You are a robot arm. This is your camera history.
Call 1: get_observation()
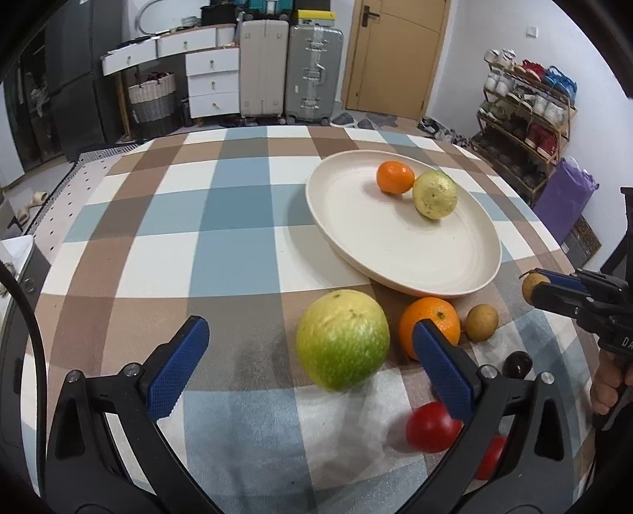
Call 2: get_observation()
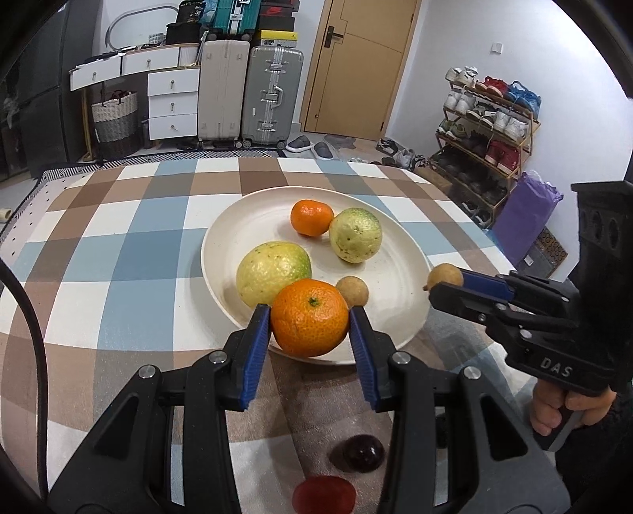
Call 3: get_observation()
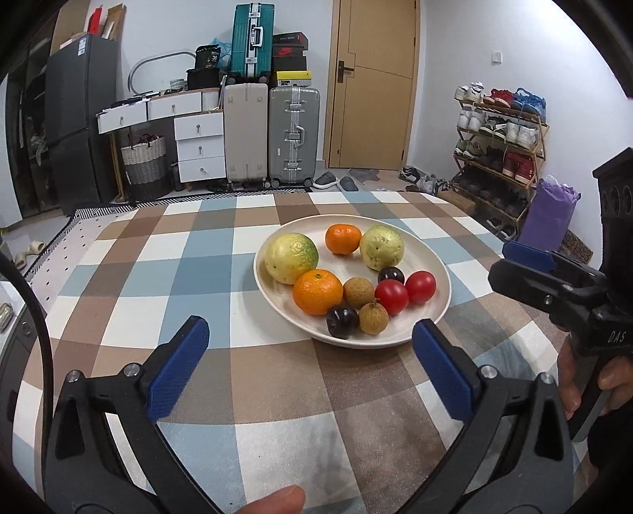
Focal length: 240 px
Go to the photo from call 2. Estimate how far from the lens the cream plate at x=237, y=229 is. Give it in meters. In camera coordinates, the cream plate at x=237, y=229 has a depth of 0.249 m.
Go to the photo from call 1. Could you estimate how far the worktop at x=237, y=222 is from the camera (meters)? The z-distance from the camera to the worktop at x=237, y=222 is 0.234 m.
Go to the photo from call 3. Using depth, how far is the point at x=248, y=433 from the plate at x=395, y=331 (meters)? A straight line from the point at x=248, y=433 to the plate at x=395, y=331 would be 0.162 m long.
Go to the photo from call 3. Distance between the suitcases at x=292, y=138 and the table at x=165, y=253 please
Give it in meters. Straight-line distance, the suitcases at x=292, y=138 to the table at x=165, y=253: 1.789 m.
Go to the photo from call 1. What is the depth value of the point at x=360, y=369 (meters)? The distance between the lens and the point at x=360, y=369 is 0.110 m.
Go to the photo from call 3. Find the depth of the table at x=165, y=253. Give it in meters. The distance between the lens and the table at x=165, y=253 is 0.307 m.
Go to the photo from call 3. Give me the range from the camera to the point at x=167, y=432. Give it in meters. The camera is separated from the point at x=167, y=432 by 0.120 m.
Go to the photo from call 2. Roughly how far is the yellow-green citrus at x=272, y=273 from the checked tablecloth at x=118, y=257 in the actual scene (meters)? Straight-line distance, the yellow-green citrus at x=272, y=273 to the checked tablecloth at x=118, y=257: 0.183 m.
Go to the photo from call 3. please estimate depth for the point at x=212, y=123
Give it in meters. Judging by eye, the point at x=212, y=123 is 1.603 m from the camera.
